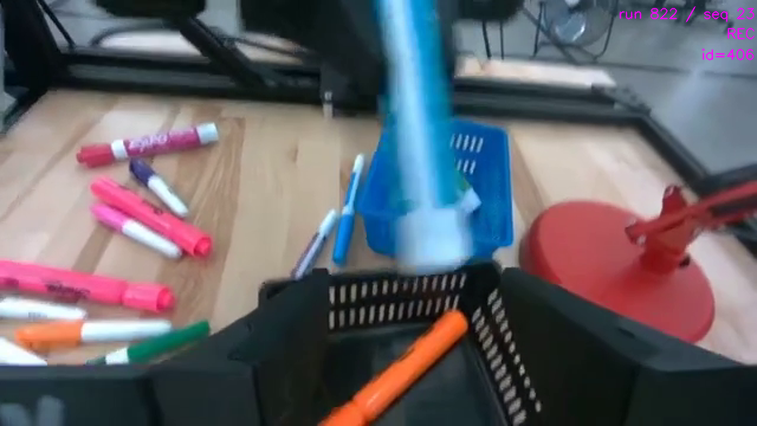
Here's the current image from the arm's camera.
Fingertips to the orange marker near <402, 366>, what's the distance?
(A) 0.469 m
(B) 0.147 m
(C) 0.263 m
B
